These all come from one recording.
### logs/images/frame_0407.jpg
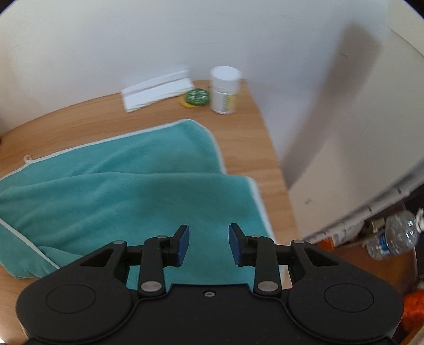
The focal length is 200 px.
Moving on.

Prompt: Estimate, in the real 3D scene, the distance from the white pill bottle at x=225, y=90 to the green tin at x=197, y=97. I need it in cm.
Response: 6.3 cm

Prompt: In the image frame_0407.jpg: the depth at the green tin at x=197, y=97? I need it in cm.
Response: 30.8 cm

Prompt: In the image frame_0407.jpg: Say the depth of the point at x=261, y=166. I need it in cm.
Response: 26.5 cm

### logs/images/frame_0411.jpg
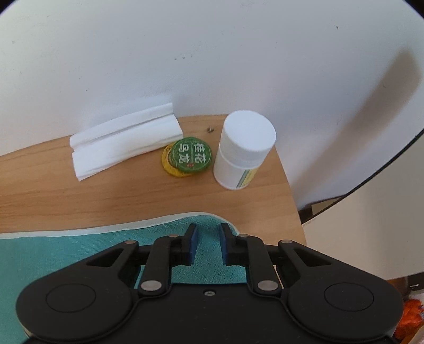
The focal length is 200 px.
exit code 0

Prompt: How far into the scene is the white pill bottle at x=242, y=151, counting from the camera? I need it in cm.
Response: 14.0 cm

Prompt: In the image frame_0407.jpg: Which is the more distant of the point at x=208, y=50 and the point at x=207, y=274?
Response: the point at x=208, y=50

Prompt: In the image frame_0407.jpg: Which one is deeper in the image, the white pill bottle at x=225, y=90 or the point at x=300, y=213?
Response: the point at x=300, y=213

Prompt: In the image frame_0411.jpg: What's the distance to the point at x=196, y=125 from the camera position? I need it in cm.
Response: 22.8 cm

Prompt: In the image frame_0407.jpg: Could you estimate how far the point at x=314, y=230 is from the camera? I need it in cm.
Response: 45.4 cm

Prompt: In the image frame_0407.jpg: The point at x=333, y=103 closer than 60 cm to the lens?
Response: yes

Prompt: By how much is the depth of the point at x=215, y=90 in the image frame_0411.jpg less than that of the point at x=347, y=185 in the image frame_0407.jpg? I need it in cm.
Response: 11.6 cm

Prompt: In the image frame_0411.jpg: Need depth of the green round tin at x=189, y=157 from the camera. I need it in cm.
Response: 19.4 cm

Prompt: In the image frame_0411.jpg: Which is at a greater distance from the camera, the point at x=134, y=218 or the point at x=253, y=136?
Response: the point at x=134, y=218

